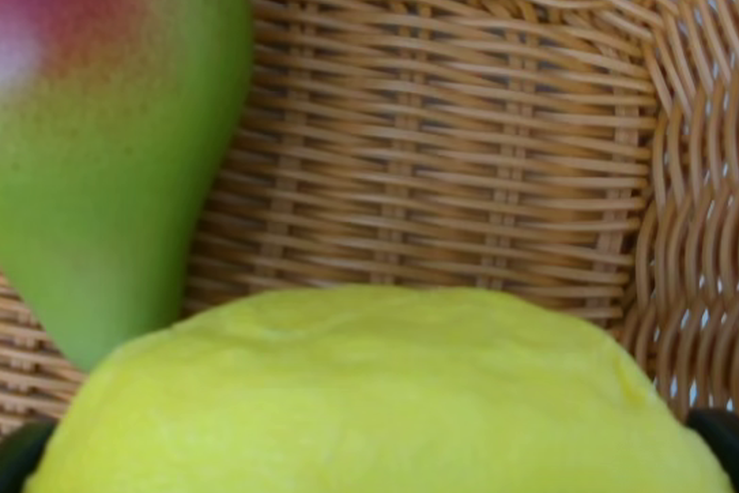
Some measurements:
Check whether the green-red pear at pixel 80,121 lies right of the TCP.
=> No
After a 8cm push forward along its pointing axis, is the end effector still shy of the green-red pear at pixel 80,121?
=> No
